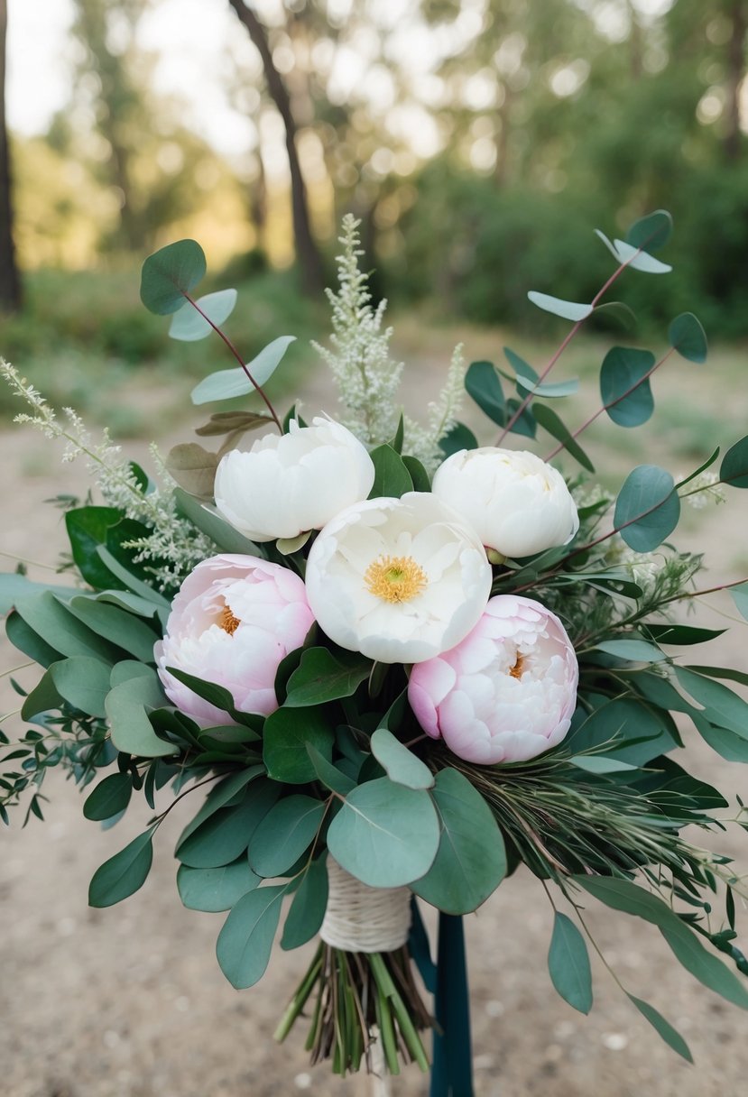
Operator: width check, the twine wrap vs 0.77 inches: is it wider
Write 1 for yes and 0 for no.
Robot: 1
Operator: From this photo, how wide is the pink peony near 500,685? (in inches)
Robot: Approximately 3.4 inches
Operator: How far are the twine wrap near 364,914 and the pink peony near 500,685 from each other? (in inches)
Robot: Approximately 10.3 inches
Operator: need width of the reddish stem near 564,345
(in inches)
Robot: Approximately 0.1 inches
Operator: The white astilbe sprig near 361,348 to the reddish stem near 564,345, how far? (in inches)
Robot: Approximately 4.8 inches
